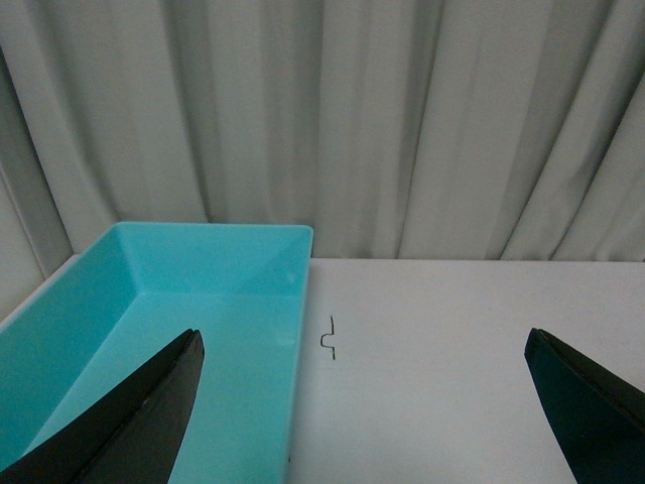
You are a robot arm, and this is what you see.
Please tell me the depth of the surface at (631, 263) as seen from the camera. I need it in centimetres. Round it.
Answer: 60
Where along the depth axis is the surface at (521, 218), counting from the camera in centimetres? Round it.
Answer: 53
I want the depth gap: how far behind the surface at (164, 455) is the surface at (315, 218) in centimetres? Round it.
Answer: 43
Does the surface at (522, 78) or the surface at (596, 445) sit farther from the camera?
Answer: surface at (522, 78)
I'd like the distance from the camera to the surface at (290, 86). I need it in centimetres. Round it.
Answer: 43
how far apart the surface at (521, 218) and the surface at (290, 86)
I need it in centimetres. Round it.
Answer: 34
